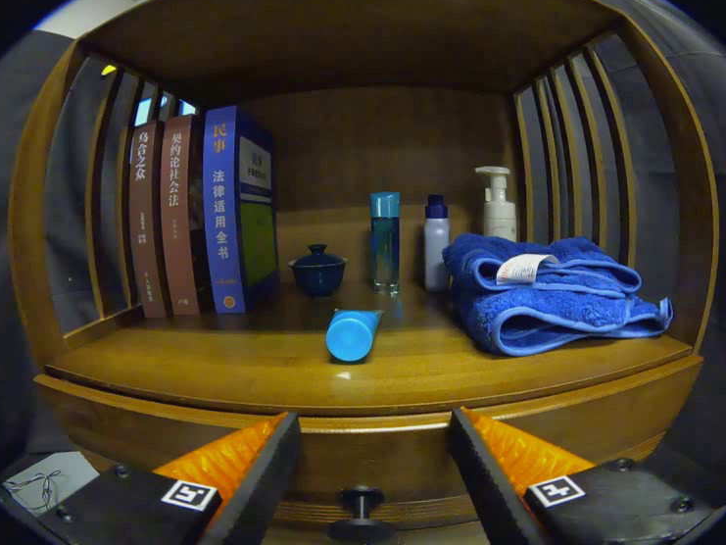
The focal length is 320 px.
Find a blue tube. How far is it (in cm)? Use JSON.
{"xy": [354, 334], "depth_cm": 20.6}
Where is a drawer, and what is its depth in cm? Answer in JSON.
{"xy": [366, 459], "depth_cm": 13.9}
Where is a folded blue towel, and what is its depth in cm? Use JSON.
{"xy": [557, 300], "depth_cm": 20.0}
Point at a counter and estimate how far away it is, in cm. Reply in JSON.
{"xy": [210, 366], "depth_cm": 20.2}
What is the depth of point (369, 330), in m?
0.207
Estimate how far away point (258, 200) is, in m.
0.391
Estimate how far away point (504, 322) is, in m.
0.212
